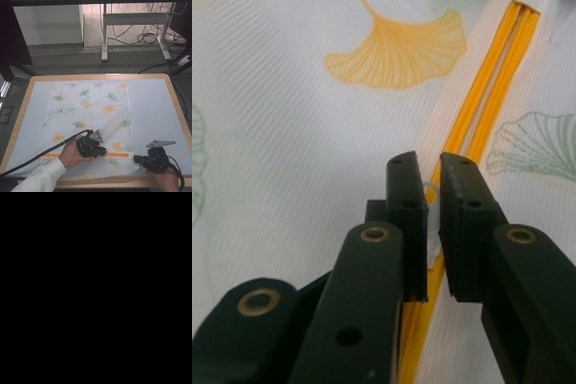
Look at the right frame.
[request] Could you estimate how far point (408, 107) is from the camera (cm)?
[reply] about 11.8cm
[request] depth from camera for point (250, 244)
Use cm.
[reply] about 10.1cm
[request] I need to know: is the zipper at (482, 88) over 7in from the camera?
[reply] no
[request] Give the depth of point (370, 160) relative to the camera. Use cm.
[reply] about 11.1cm
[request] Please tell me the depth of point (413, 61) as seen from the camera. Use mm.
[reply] about 123mm
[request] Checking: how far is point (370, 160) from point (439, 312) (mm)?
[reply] about 50mm
